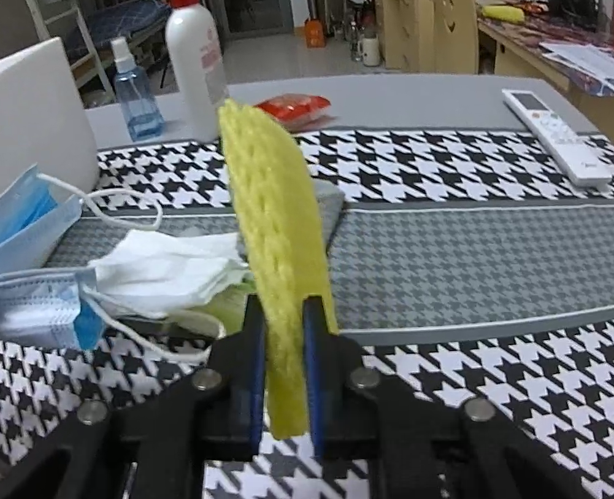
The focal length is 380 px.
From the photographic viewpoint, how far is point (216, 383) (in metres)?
0.08

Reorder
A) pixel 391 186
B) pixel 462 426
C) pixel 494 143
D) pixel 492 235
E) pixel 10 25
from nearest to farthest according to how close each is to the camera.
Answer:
pixel 462 426 < pixel 492 235 < pixel 391 186 < pixel 494 143 < pixel 10 25

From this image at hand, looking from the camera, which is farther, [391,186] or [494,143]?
[494,143]

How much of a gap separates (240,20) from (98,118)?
369.3cm

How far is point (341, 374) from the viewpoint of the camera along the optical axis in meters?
0.09

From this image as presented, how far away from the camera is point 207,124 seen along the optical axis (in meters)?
0.37

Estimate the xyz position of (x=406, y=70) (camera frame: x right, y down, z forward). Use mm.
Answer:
(559, -957, 1830)

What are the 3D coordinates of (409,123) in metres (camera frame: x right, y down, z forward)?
(0.111, -0.132, 0.377)

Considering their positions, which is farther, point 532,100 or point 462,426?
point 532,100

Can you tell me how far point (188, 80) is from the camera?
0.33 meters

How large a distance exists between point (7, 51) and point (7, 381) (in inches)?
127.44

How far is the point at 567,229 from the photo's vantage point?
0.814 feet

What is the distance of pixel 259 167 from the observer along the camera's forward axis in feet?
0.37

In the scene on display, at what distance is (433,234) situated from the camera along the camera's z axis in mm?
261

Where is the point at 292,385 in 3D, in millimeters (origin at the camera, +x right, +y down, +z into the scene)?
(-4, 42, 111)

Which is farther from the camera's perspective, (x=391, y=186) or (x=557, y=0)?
(x=557, y=0)

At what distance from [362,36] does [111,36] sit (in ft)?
6.83

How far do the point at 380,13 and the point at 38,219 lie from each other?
279.7 centimetres

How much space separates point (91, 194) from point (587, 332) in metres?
0.43

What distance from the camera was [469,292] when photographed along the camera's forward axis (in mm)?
223

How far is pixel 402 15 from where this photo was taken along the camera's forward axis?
1.67m

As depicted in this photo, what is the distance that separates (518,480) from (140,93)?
0.46 metres

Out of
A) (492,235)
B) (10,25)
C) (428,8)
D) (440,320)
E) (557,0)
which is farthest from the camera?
(10,25)
